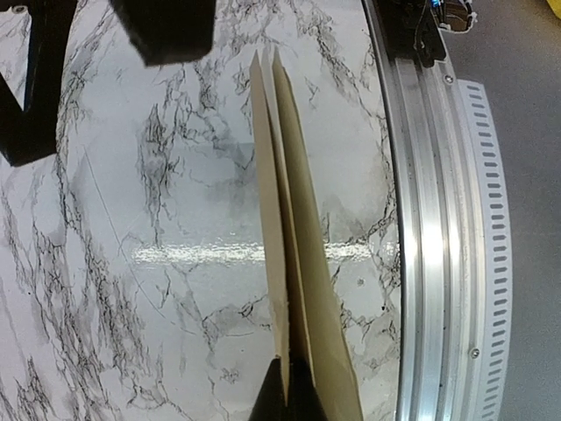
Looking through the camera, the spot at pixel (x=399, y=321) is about two hundred twenty-eight millimetres away.
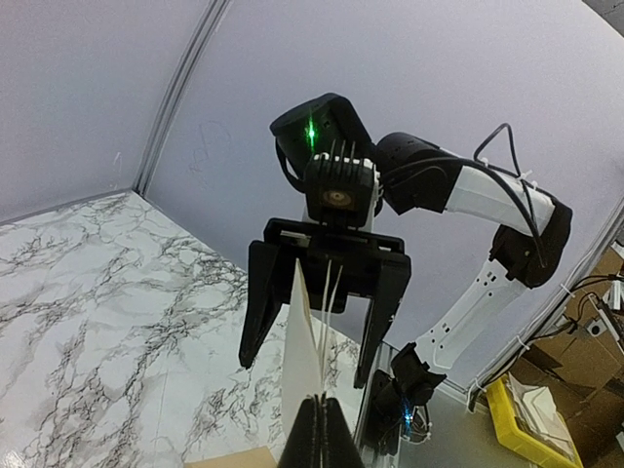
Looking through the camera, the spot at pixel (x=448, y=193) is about two hundred ninety-six millimetres away.
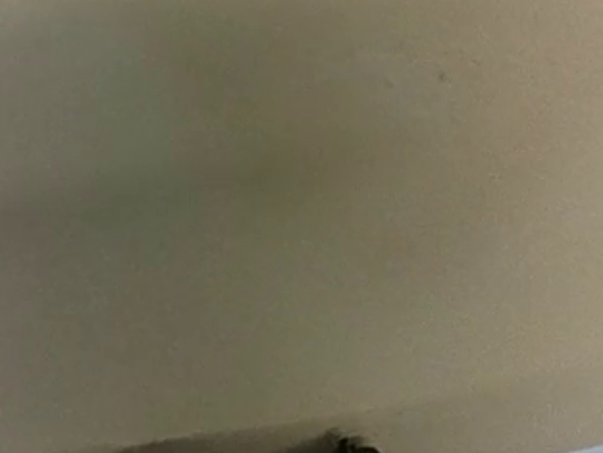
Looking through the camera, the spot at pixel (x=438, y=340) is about one hundred millimetres away.
